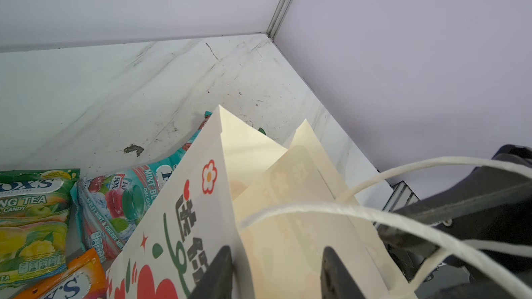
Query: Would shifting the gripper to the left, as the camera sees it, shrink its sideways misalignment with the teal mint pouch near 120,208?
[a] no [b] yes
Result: b
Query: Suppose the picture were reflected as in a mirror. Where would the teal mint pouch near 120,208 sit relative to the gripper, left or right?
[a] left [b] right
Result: b
